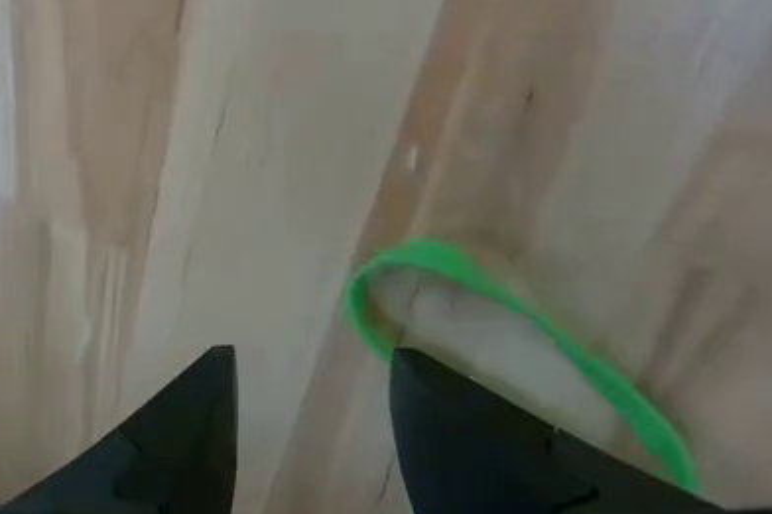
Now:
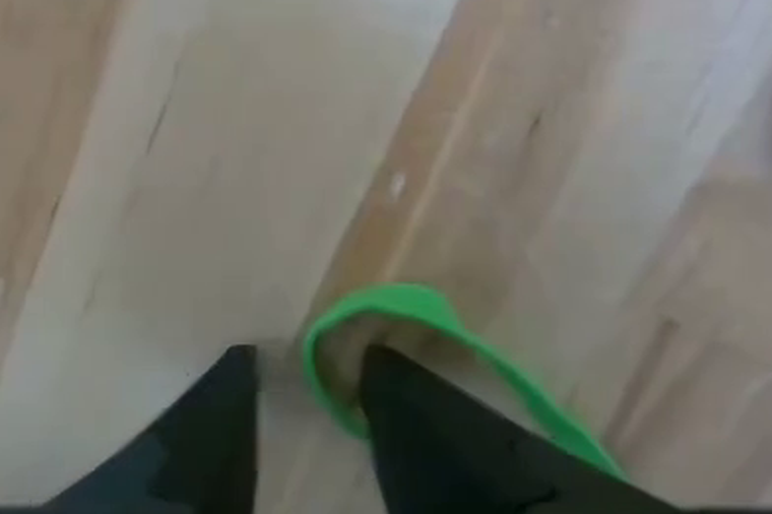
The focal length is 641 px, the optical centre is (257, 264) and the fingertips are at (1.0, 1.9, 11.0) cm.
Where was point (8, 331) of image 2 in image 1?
[137, 287]
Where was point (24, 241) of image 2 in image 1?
[138, 222]
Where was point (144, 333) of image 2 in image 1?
[226, 284]
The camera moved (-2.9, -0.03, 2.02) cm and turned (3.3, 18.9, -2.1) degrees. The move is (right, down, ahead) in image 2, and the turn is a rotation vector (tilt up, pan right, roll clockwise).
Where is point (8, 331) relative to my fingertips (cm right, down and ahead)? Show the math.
Match in image 1: (137, 287)
Lens distortion: small
Corrected for the turn = (137, 287) rotated by (-3.3, -18.9, 2.1) degrees = (-108, 321)
Shift in x = -108 - 8 = -116 px
Pixels from centre = -108 - 257 = -365 px
Depth = (focal length · move right - pixels from centre · move ahead) / shift = (641 · (-2.9) - (-365) · 2.02) / (-116) = (-1858.9 - (-737.3)) / (-116) = -1121.6 / (-116) = 9.7 cm
Right of the camera = (x - centre x) · depth / focal length = (8 - 257) · 9.7 / 641 = -3.8 cm
Down from the camera = (y - centre y) · depth / focal length = (331 - 264) · 9.7 / 641 = 1.0 cm
From the fingertips = (right, down, depth) - fingertips = (-3.8, 1.0, 9.7) - (1.0, 1.9, 11.0) = (-4.8, -0.9, -1.3) cm
Between the fingers? maybe
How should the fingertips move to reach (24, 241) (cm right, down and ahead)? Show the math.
Match in image 1: (138, 222)
Lens distortion: small
Corrected for the turn = (138, 222) rotated by (-3.3, -18.9, 2.1) degrees = (-103, 247)
Shift in x = -103 - 24 = -127 px
Pixels from centre = -103 - 257 = -360 px
Depth = (focal length · move right - pixels from centre · move ahead) / shift = (641 · (-2.9) - (-360) · 2.02) / (-127) = (-1858.9 - (-727.2)) / (-127) = -1131.7 / (-127) = 8.9 cm
Right of the camera = (x - centre x) · depth / focal length = (24 - 257) · 8.9 / 641 = -3.2 cm
Down from the camera = (y - centre y) · depth / focal length = (241 - 264) · 8.9 / 641 = -0.3 cm
From the fingertips = (right, down, depth) - fingertips = (-3.2, -0.3, 8.9) - (1.0, 1.9, 11.0) = (-4.2, -2.2, -2.1) cm
Between the fingers? no
